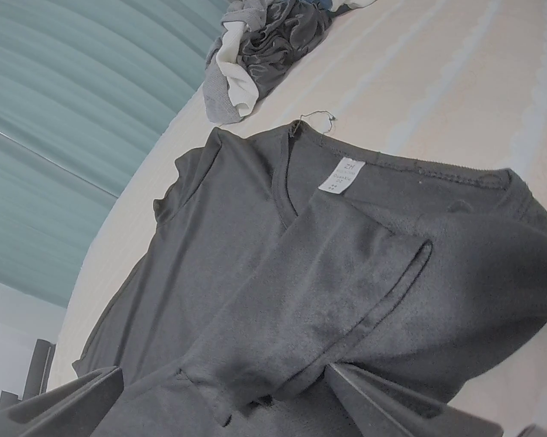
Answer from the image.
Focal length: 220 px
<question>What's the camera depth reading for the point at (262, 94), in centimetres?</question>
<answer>34</answer>
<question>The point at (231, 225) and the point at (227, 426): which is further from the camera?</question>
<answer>point at (231, 225)</answer>
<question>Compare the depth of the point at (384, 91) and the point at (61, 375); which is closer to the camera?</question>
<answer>point at (384, 91)</answer>
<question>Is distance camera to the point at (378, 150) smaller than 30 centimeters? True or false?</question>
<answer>True.</answer>
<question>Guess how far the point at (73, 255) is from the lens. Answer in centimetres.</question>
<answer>143</answer>
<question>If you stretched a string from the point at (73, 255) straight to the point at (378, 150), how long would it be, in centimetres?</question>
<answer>224</answer>
